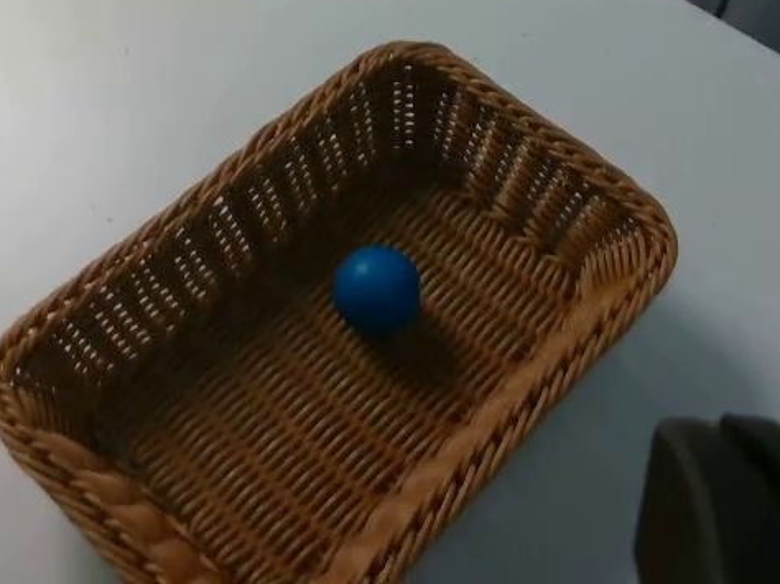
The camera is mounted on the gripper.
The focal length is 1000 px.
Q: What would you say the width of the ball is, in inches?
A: It measures about 1.7 in.
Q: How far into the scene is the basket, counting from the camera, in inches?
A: About 19.4 in.
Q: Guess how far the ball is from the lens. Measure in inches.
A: Somewhere near 19.0 in.
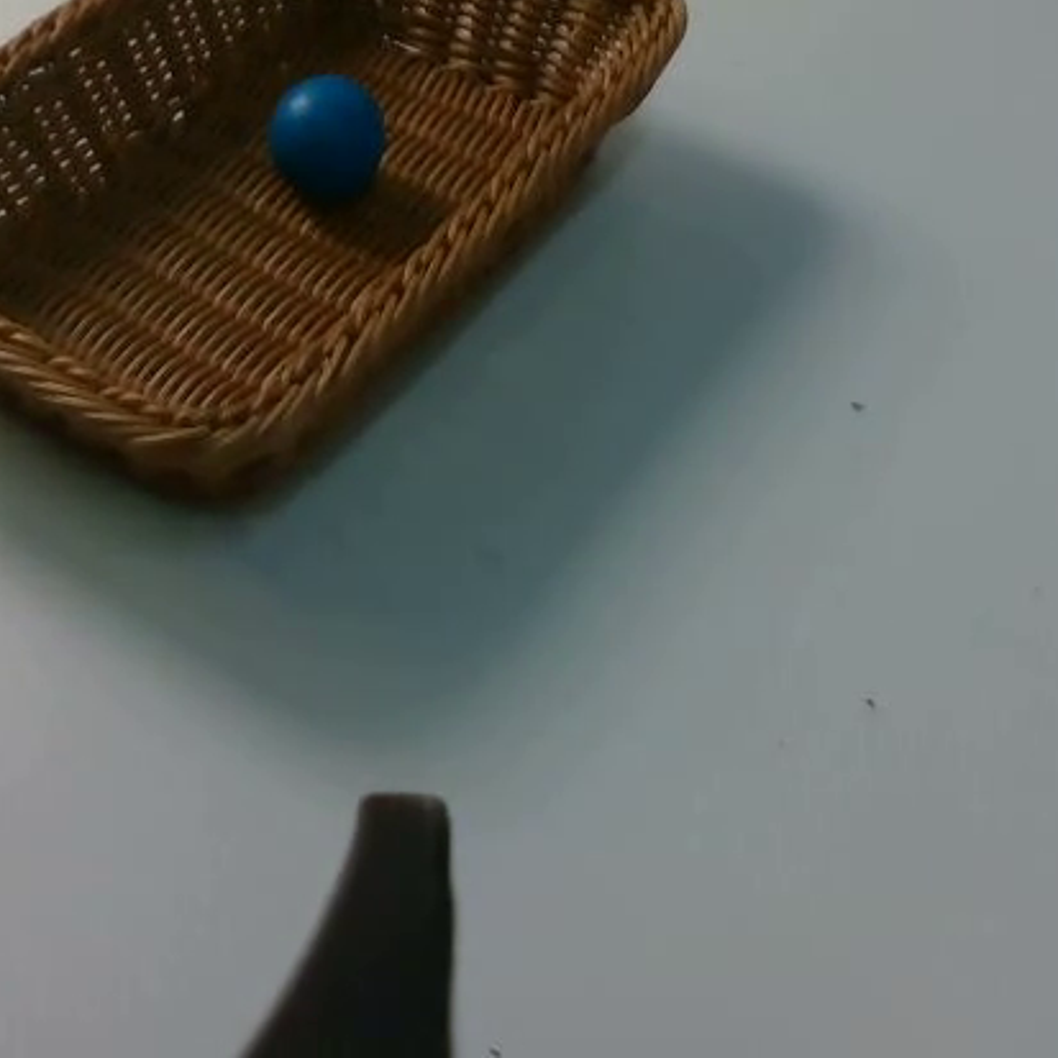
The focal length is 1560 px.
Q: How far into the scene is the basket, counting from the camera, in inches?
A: About 22.9 in.
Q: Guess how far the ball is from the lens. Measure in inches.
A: Somewhere near 22.1 in.
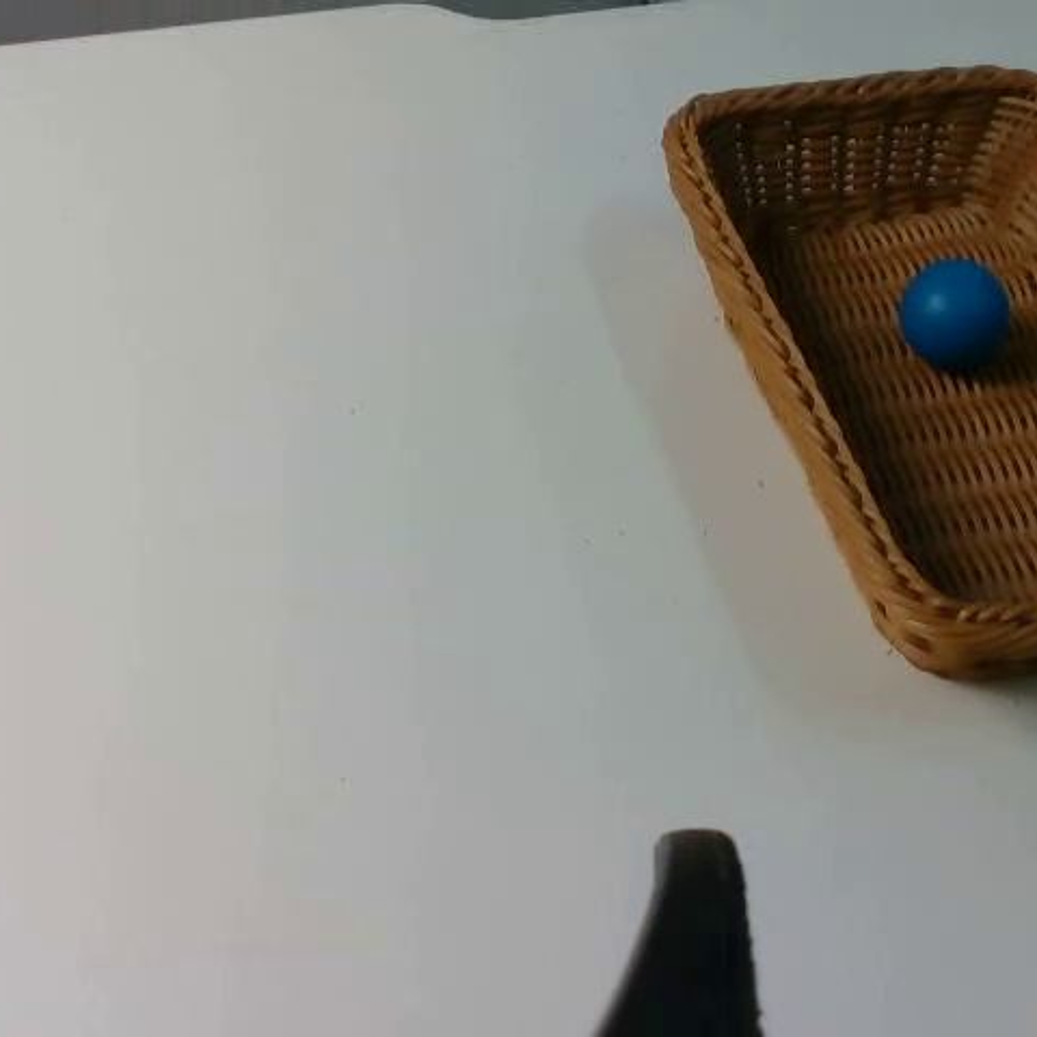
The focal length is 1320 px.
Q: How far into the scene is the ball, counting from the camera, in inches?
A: About 21.0 in.
